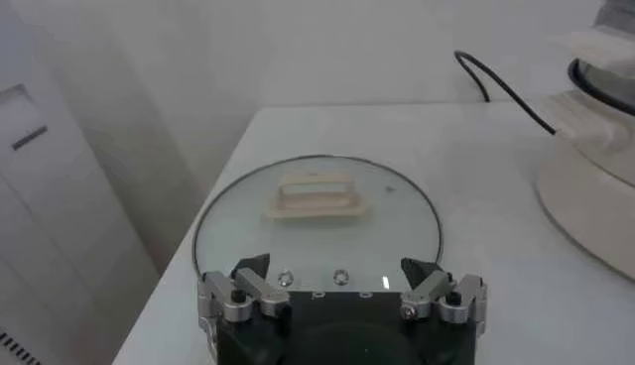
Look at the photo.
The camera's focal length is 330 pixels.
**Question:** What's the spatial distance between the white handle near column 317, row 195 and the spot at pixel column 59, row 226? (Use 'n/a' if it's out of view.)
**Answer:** about 45.3 cm

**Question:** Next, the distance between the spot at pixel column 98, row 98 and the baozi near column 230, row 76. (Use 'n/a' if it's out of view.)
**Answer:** n/a

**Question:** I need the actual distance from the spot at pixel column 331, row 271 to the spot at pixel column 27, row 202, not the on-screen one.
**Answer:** about 46.7 cm

